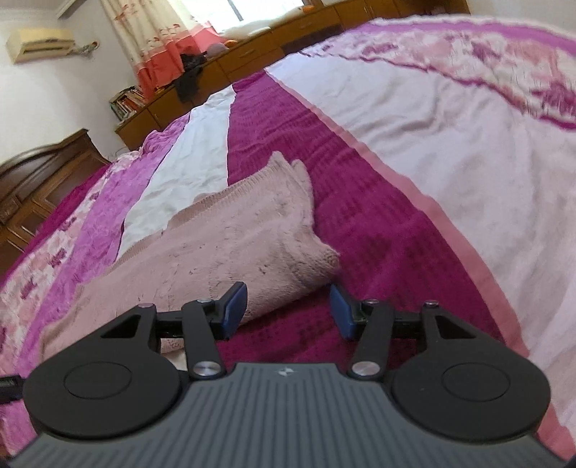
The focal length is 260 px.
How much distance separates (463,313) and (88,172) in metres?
2.009

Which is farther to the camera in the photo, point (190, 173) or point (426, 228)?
point (190, 173)

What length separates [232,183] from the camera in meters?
0.414

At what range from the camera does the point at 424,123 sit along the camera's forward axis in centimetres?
27.0

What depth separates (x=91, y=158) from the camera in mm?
1546

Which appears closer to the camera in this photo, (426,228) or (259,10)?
(426,228)

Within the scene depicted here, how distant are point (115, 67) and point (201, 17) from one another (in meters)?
1.040

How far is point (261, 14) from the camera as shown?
2.136 m

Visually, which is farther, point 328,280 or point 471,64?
point 471,64

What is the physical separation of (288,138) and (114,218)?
56.3cm

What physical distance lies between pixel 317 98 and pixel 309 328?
455mm

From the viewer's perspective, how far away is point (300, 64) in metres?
0.892

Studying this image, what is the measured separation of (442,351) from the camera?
56 millimetres

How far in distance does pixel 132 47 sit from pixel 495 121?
9.557 feet

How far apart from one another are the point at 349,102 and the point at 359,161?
0.610 ft

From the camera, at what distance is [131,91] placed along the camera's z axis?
2.133 meters

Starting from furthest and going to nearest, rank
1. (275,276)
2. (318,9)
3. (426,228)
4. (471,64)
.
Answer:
(318,9)
(471,64)
(275,276)
(426,228)

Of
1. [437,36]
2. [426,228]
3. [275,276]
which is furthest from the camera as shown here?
[437,36]

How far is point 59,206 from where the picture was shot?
3.329 ft

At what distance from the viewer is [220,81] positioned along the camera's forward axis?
2.060 meters

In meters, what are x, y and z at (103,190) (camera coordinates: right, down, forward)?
(-0.755, -0.140, 0.906)

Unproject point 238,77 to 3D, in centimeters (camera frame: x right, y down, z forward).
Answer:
(-43.1, -127.2, 206.2)

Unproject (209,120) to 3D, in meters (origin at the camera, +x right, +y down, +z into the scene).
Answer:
(-0.284, -0.381, 0.900)
